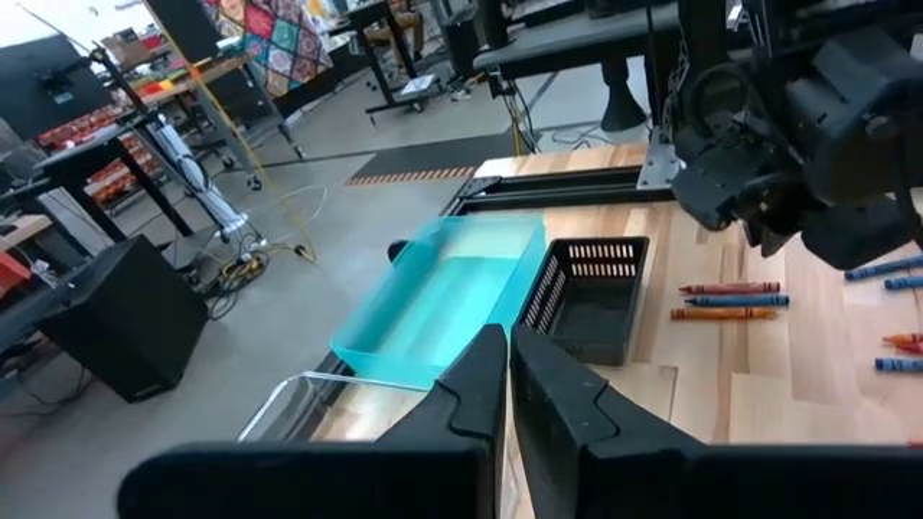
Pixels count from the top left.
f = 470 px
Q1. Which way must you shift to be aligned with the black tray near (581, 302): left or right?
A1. The black tray near (581, 302)? right.

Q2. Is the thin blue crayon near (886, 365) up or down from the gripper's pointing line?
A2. Move down.

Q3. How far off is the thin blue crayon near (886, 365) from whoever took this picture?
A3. 36.6 centimetres from the camera.

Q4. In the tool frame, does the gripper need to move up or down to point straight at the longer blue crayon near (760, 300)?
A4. The gripper should go down.

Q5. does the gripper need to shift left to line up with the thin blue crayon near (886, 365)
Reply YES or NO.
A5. NO

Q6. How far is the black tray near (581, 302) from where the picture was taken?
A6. Around 53.9 centimetres.

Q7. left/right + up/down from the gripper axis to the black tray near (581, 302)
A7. The gripper should go 12.2 centimetres right and 17.0 centimetres down.

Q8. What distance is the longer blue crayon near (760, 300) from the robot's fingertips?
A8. Around 44.2 centimetres, I'd say.

